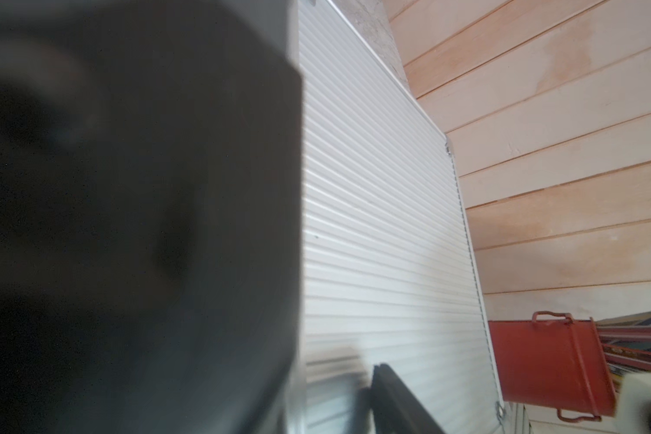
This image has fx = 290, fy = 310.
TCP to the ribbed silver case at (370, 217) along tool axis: 1.7 in
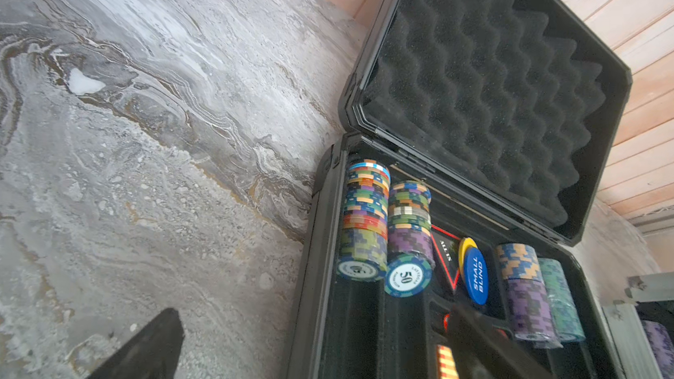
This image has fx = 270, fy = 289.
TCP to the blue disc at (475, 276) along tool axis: 4.7 in
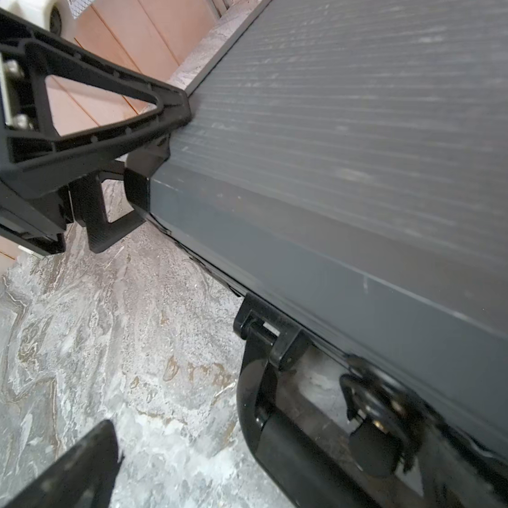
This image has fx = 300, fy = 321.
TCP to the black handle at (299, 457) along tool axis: 0.8 in
